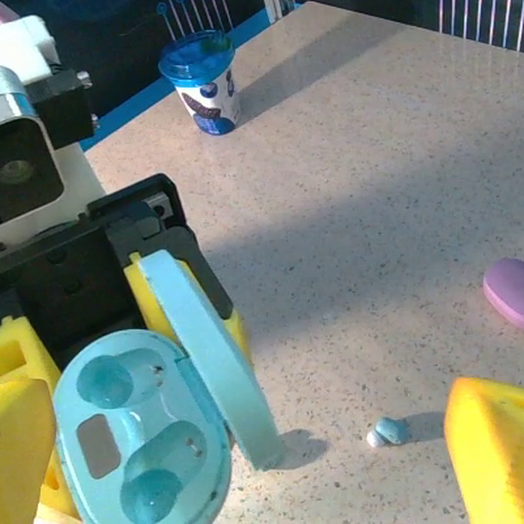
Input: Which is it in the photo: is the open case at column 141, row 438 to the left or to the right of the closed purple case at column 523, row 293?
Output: Left.
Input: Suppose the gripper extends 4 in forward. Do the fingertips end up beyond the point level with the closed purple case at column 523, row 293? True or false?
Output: False.
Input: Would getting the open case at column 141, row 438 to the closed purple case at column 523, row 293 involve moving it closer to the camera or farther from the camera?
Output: Farther.
